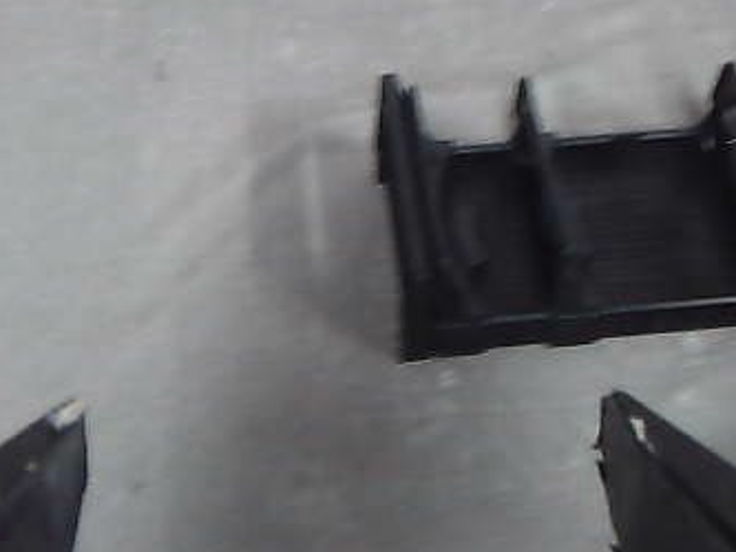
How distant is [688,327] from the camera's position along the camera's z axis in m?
0.503

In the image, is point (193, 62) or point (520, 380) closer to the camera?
point (520, 380)

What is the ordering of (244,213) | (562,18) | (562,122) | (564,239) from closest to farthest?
(564,239) → (244,213) → (562,122) → (562,18)

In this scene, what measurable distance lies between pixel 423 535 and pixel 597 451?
91mm

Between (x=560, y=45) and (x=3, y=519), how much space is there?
0.551 m

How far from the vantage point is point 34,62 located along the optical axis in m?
0.585

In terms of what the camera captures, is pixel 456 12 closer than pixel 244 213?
No

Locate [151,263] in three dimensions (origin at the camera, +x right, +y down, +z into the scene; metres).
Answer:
(-0.112, -0.006, 0.517)

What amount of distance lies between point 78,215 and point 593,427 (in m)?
0.284

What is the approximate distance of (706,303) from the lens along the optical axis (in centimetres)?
48.9

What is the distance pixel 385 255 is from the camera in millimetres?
524

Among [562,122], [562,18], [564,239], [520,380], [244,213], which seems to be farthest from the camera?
[562,18]

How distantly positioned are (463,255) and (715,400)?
0.137 m

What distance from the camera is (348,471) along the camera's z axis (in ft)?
1.531

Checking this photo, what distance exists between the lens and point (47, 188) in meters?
0.540

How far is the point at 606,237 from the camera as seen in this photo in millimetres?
524

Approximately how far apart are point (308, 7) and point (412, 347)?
9.71 inches

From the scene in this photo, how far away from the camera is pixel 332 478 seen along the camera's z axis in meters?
0.465

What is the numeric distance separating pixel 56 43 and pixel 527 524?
0.384 metres

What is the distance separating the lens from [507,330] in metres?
0.486

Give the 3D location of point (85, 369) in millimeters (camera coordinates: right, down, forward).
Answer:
(-136, 45, 487)

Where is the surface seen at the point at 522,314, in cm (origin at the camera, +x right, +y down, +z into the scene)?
(7.4, 1.8, 48.6)

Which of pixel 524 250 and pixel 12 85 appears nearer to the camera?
pixel 524 250
